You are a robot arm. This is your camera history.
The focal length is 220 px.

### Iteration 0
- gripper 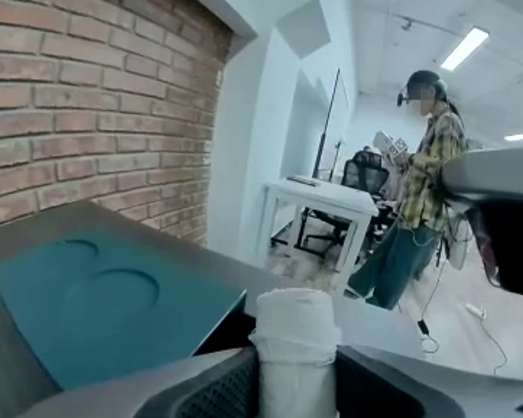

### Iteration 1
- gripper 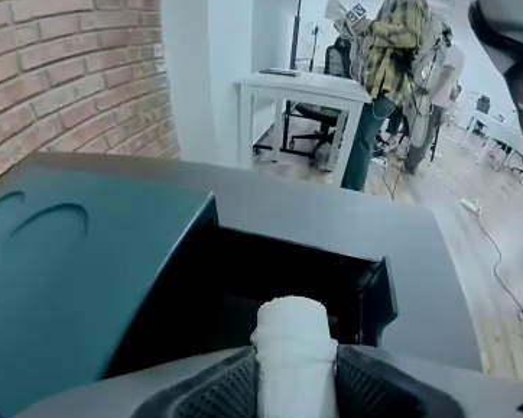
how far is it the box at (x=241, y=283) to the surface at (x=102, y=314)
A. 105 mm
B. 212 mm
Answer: A.
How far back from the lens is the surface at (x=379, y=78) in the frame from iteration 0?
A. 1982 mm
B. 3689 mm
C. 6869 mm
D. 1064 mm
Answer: B.
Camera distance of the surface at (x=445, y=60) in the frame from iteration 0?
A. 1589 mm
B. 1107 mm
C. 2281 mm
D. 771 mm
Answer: C.
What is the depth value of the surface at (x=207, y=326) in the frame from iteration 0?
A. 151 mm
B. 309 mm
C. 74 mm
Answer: A.
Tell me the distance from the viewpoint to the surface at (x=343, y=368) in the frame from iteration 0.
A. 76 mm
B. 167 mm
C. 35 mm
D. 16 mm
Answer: A.
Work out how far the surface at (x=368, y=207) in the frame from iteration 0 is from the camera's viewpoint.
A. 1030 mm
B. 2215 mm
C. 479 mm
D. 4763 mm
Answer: A.
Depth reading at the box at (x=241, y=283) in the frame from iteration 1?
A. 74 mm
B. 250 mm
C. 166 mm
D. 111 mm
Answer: C.
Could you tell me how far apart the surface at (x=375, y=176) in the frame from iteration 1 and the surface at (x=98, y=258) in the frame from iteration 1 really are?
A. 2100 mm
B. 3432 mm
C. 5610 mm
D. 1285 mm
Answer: A.
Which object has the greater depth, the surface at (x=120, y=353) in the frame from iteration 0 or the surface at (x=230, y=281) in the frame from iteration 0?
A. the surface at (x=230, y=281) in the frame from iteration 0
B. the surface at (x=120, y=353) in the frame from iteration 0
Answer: A.
